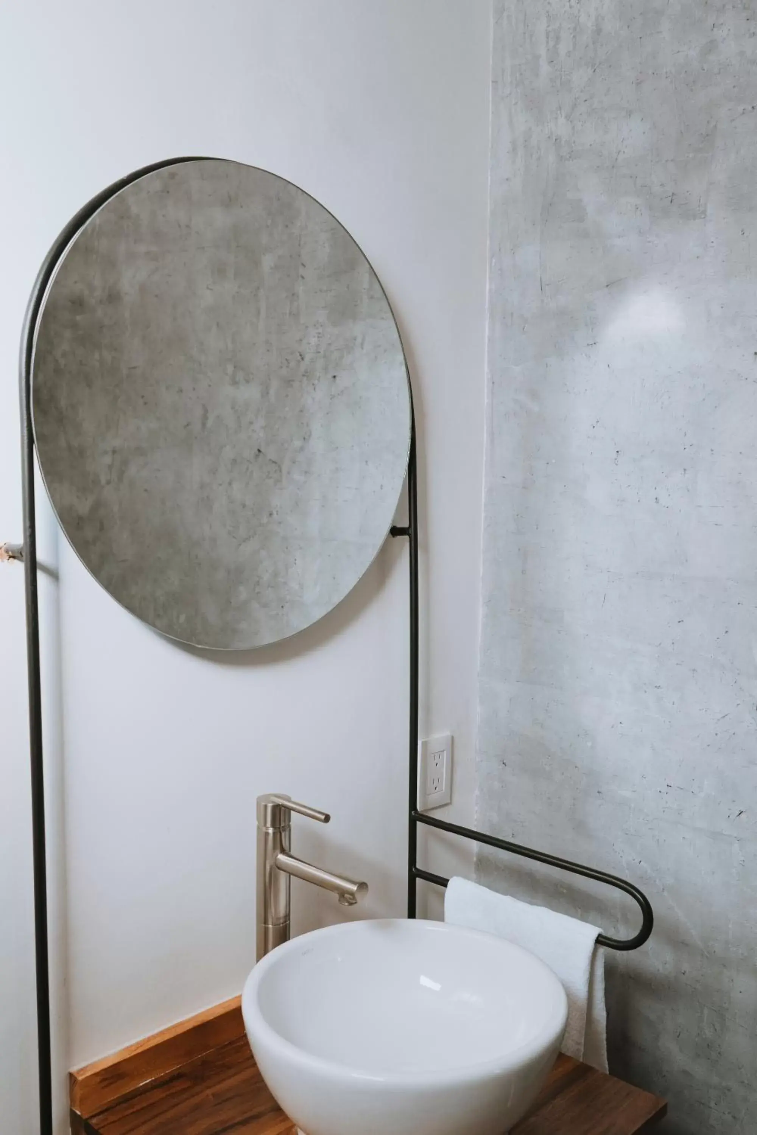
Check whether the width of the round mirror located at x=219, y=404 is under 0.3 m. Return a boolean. False
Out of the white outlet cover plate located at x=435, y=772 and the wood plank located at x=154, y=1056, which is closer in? The wood plank.
